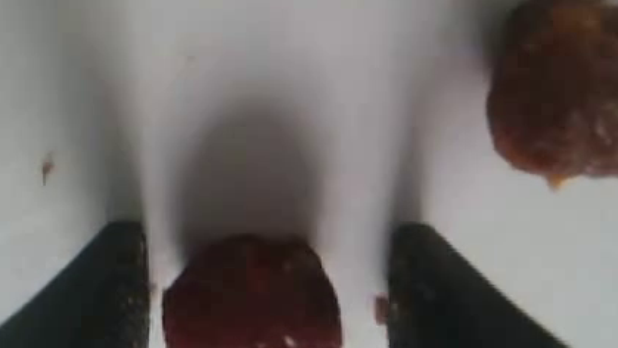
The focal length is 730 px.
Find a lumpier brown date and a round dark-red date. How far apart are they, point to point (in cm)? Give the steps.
Lumpier brown date: at (595, 86), depth: about 9.6 cm
Round dark-red date: at (251, 322), depth: about 10.2 cm
Difference across the image: about 5.6 cm
Depth difference = 10.2 - 9.6 = 0.6 cm
Total distance = sqrt(difference across the image^2 + depth difference^2) = sqrt(5.6^2 + 0.6^2) = 5.6 cm
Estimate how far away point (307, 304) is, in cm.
10.4
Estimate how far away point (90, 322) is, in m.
0.085
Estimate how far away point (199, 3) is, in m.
0.116
